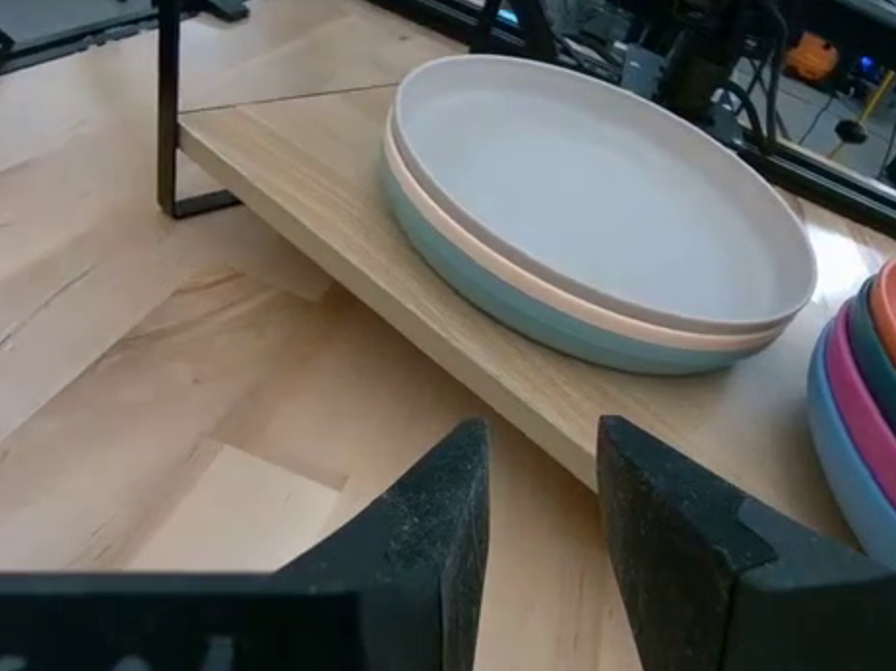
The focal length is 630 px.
Prompt: Where would the light-blue plate at (893, 547) land, bottom or top, once the image is given a quarter-turn counterclockwise?
Response: Top

Prompt: If the camera swivels sideways, in which direction, right or left, does the light-blue plate at (893, 547) get centred before it is lost?
Response: Right

